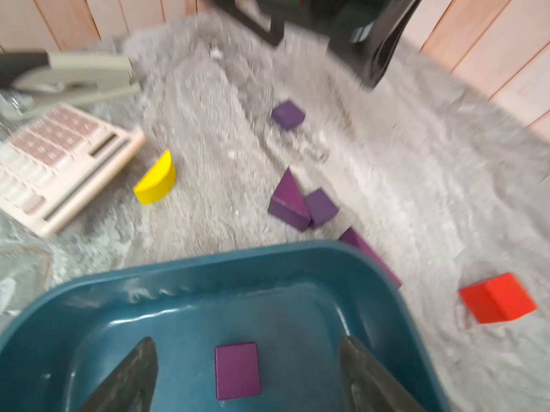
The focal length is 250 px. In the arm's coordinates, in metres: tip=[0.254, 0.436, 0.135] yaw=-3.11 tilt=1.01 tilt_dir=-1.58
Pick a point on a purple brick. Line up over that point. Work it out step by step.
Purple brick: at (236, 357)
Spot straight below the gripper: (242, 360)
Offset right in the image ≈ -0.004 m
Offset up in the image ≈ 0.001 m
Image right, in the arm's axes = (cos(yaw), sin(yaw)) = (cos(-3.11), sin(-3.11)) = (-1.000, -0.032)
Image up, in the arm's axes = (-sin(yaw), cos(yaw)) = (0.032, -1.000)
Move = offset right × image right + offset up × image up = -0.004 × (-1.000, -0.032) + 0.001 × (0.032, -1.000) = (0.004, -0.001) m
New position = tip + move = (0.254, 0.436) + (0.004, -0.001) = (0.258, 0.435) m
Distance to move = √(0.004² + (-0.001)²) = 0.004 m
Lined up before moving (within 0.02 m)? 0.004 < 0.02, so yes
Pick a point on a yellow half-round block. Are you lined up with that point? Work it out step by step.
Yellow half-round block: at (156, 182)
Spot straight below the gripper: (242, 360)
Offset right in the image ≈ -0.084 m
Offset up in the image ≈ 0.134 m
Image right, in the arm's axes = (cos(yaw), sin(yaw)) = (cos(-3.11), sin(-3.11)) = (-1.000, -0.032)
Image up, in the arm's axes = (-sin(yaw), cos(yaw)) = (0.032, -1.000)
Move = offset right × image right + offset up × image up = -0.084 × (-1.000, -0.032) + 0.134 × (0.032, -1.000) = (0.088, -0.131) m
New position = tip + move = (0.254, 0.436) + (0.088, -0.131) = (0.342, 0.305) m
Distance to move = √(0.088² + (-0.131)²) = 0.158 m
Lined up (within 0.02 m)? 0.158 ≥ 0.02, so no
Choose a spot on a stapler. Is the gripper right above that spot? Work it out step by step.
Stapler: at (29, 81)
Spot straight below the gripper: (242, 360)
Offset right in the image ≈ -0.241 m
Offset up in the image ≈ 0.248 m
Image right, in the arm's axes = (cos(yaw), sin(yaw)) = (cos(-3.11), sin(-3.11)) = (-1.000, -0.032)
Image up, in the arm's axes = (-sin(yaw), cos(yaw)) = (0.032, -1.000)
Move = offset right × image right + offset up × image up = -0.241 × (-1.000, -0.032) + 0.248 × (0.032, -1.000) = (0.249, -0.240) m
New position = tip + move = (0.254, 0.436) + (0.249, -0.240) = (0.503, 0.196) m
Distance to move = √(0.249² + (-0.240)²) = 0.346 m
Lined up (within 0.02 m)? 0.346 ≥ 0.02, so no
